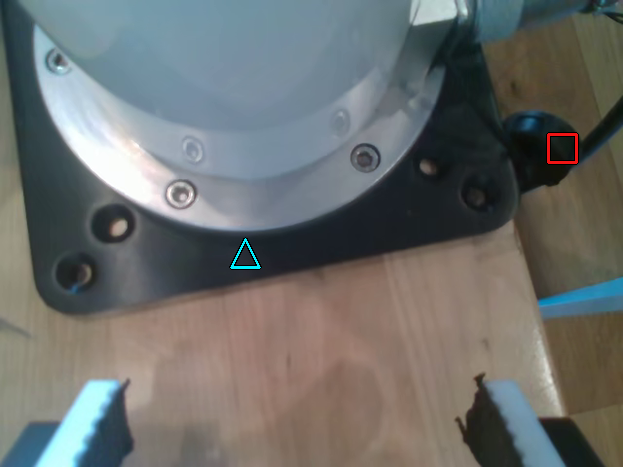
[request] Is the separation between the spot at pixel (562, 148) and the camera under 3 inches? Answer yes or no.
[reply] no
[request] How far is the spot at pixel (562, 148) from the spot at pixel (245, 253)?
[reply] 4.0 inches
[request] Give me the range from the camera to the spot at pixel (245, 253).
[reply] 6.6 inches
